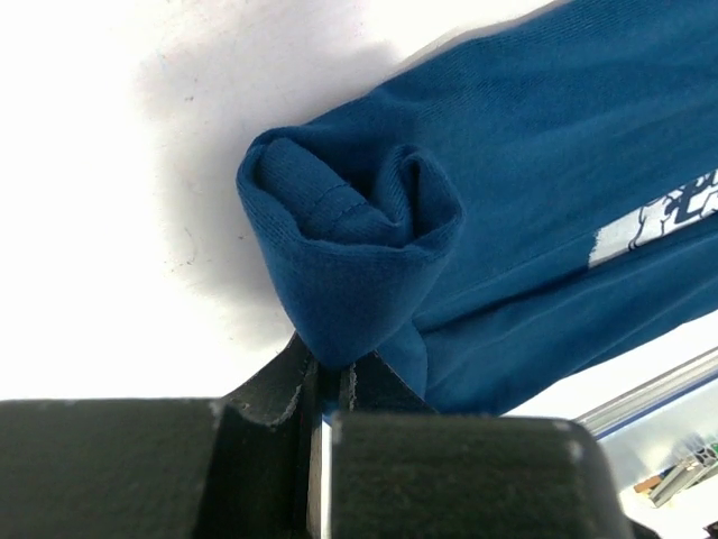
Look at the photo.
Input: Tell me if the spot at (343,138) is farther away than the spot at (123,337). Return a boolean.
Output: False
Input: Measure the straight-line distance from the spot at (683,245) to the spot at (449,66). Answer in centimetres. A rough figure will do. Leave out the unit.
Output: 16
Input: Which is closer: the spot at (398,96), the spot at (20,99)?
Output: spot at (20,99)
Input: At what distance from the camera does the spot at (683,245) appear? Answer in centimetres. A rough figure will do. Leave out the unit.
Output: 19
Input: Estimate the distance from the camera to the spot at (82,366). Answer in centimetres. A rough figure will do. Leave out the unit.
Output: 13
